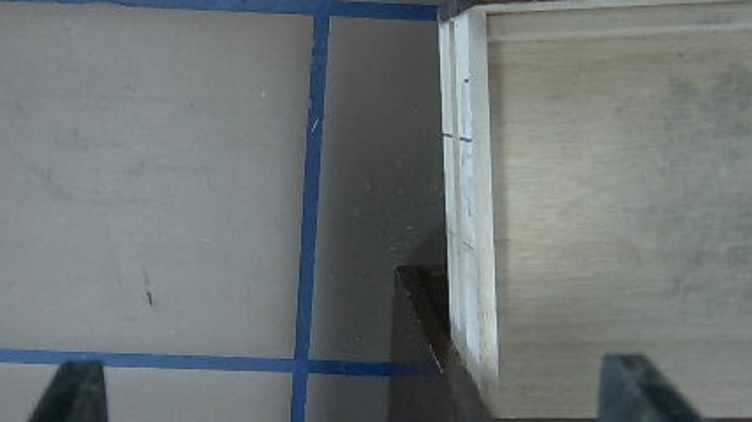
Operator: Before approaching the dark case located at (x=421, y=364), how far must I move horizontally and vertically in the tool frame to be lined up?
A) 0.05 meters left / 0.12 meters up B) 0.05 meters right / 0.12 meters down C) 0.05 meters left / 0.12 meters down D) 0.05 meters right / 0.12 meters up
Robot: B) 0.05 meters right / 0.12 meters down
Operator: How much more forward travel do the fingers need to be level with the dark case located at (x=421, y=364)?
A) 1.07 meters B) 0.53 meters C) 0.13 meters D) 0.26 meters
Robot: D) 0.26 meters
